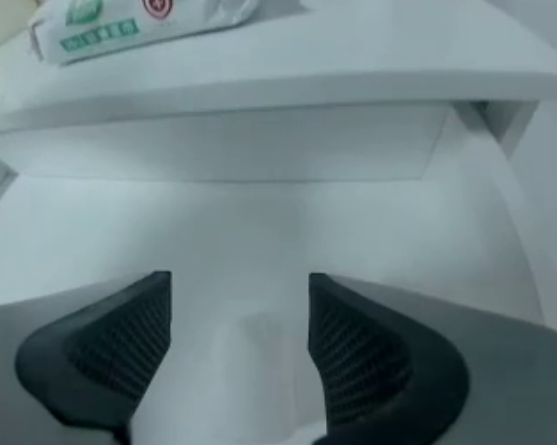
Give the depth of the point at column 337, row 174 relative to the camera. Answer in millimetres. 201mm
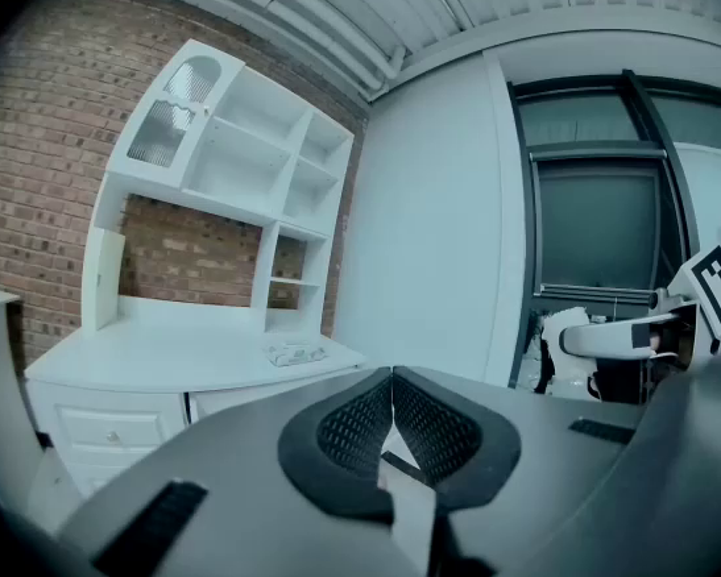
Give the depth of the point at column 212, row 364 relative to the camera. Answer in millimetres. 492mm
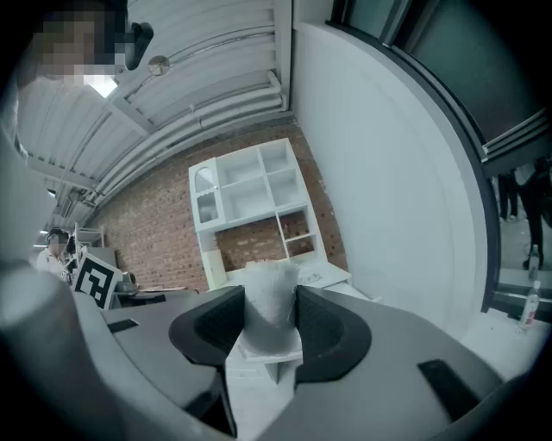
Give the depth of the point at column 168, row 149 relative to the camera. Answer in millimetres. 1281mm
